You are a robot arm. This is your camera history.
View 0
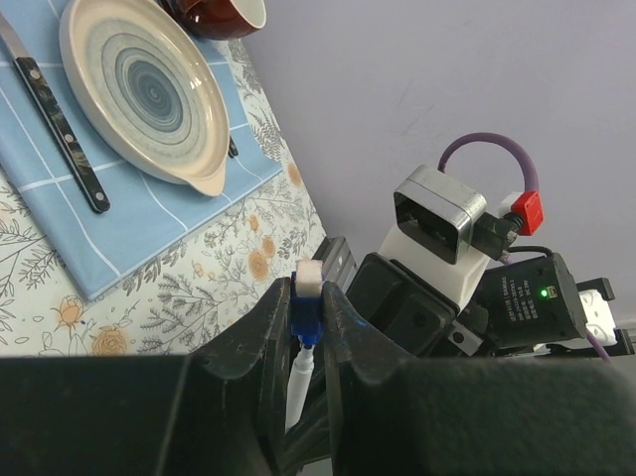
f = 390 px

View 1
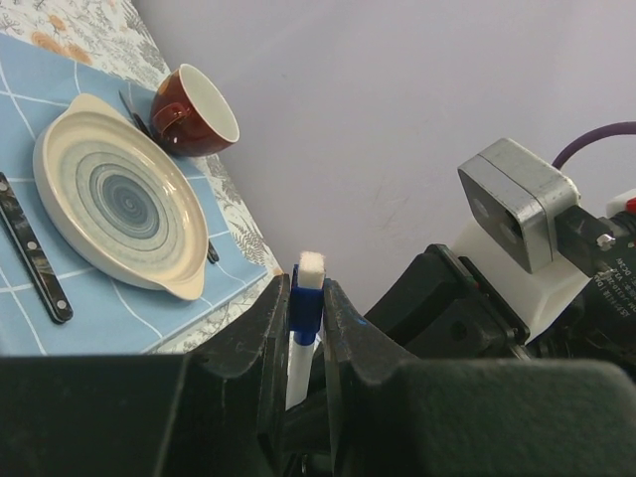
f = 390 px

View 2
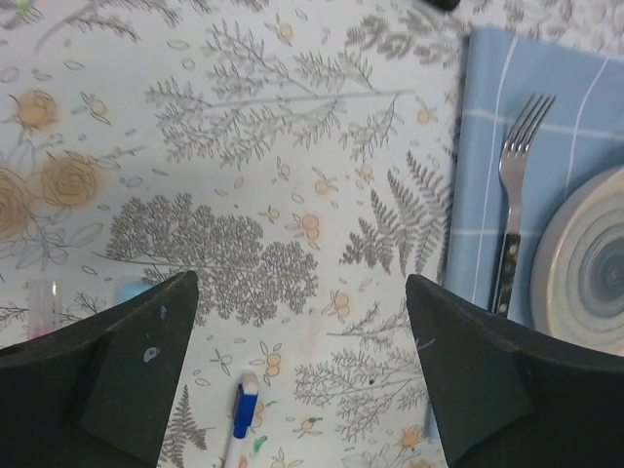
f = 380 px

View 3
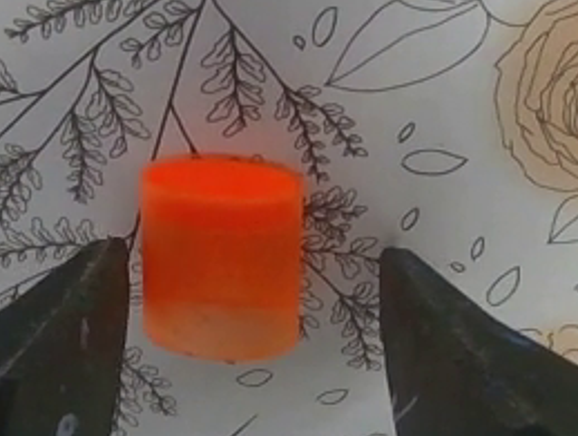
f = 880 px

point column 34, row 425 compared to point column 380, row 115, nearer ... point column 34, row 425
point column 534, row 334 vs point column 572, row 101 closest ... point column 572, row 101
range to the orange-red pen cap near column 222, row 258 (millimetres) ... 138
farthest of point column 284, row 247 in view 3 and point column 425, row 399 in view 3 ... point column 284, row 247 in view 3
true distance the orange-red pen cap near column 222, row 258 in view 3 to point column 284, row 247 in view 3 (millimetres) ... 10
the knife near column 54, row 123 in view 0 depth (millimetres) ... 273
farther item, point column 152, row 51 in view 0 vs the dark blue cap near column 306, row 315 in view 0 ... point column 152, row 51 in view 0
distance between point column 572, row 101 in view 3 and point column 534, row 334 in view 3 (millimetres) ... 45
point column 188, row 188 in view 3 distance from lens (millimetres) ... 136
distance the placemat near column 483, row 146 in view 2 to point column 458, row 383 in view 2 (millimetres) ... 217
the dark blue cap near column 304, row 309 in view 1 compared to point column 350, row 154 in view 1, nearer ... dark blue cap near column 304, row 309 in view 1
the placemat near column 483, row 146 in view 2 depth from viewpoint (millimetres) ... 270
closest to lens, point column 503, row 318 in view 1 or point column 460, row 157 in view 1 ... point column 503, row 318 in view 1
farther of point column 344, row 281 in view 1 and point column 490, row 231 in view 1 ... point column 344, row 281 in view 1
